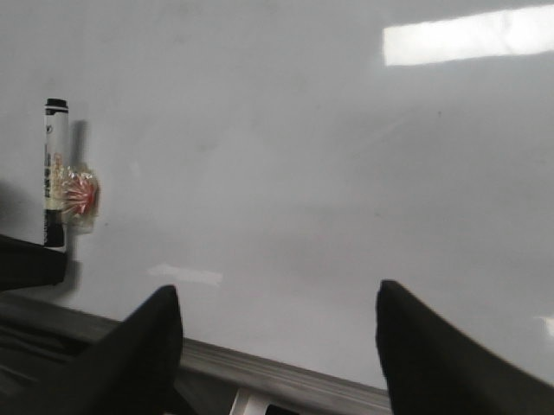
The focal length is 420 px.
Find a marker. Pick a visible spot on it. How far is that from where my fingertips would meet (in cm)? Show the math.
Where the fingertips would meet: pixel (282, 313), depth ≈ 11.7 cm
Marker: pixel (56, 123), depth ≈ 30.9 cm
Forward = object depth - fingertip depth = 30.9 - 11.7 = 19.2 cm
Right of the fingertips ≈ -16.3 cm
Down from the fingertips ≈ -8.6 cm
Straight-line distance = √(forward² + right² + down²) = √(19.2² + (-16.3)² + (-8.6)²) = 26.6 cm
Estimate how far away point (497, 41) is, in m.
0.221
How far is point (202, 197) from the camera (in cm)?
28.6
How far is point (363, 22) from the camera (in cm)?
24.9
